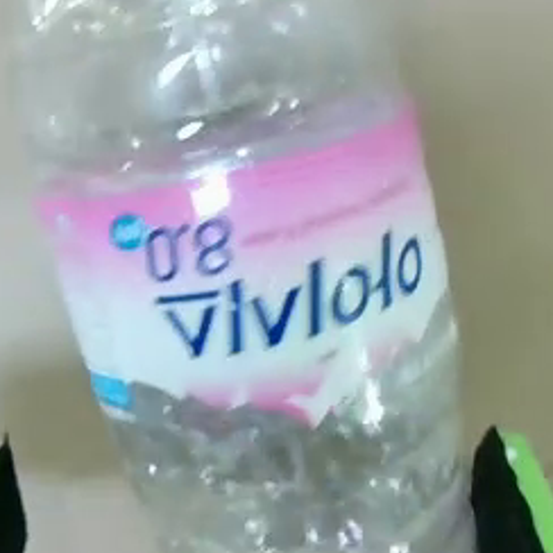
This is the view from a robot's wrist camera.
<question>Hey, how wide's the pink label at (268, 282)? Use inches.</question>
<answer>Something like 1.3 in.</answer>
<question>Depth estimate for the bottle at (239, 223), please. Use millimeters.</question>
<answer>The depth is 101 mm.</answer>
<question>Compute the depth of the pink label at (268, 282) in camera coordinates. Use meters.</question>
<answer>Its depth is about 0.103 m.</answer>
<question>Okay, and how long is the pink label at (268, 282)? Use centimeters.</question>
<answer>Somewhere around 5.2 cm.</answer>
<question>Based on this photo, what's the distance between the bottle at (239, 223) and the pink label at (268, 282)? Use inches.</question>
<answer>About 0.3 in.</answer>
